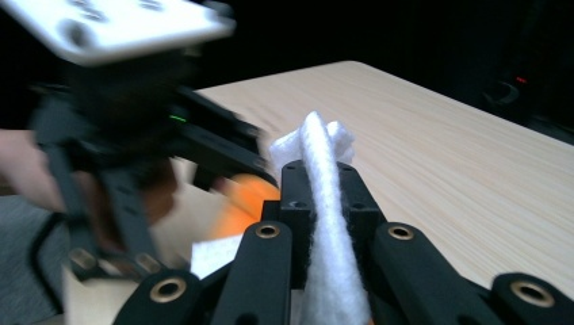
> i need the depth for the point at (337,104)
approx. 50.1 cm
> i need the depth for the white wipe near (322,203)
approx. 8.3 cm
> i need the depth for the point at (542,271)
approx. 24.3 cm
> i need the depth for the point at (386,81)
approx. 60.1 cm
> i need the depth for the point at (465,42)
approx. 141.3 cm
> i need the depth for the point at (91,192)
approx. 14.4 cm
